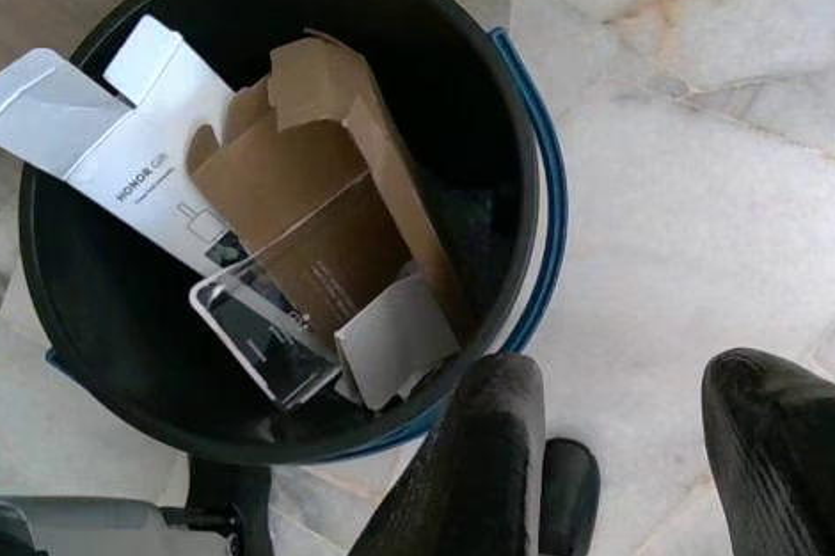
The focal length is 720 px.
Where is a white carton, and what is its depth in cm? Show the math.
Pixel: (116, 150)
Opposite edges: (91, 198), (187, 47)
Size in pixels = √((187 - 91)² + (198 - 47)²) = 179 px
Actual size ≈ 10.5 cm
Depth = focal length × actual size / size in pixels = 720 × 10.5 / 179 = 42.2 cm
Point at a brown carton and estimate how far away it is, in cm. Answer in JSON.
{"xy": [308, 171], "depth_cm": 49.1}
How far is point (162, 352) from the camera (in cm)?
45.3
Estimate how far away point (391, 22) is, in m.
0.417
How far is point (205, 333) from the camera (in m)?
0.493
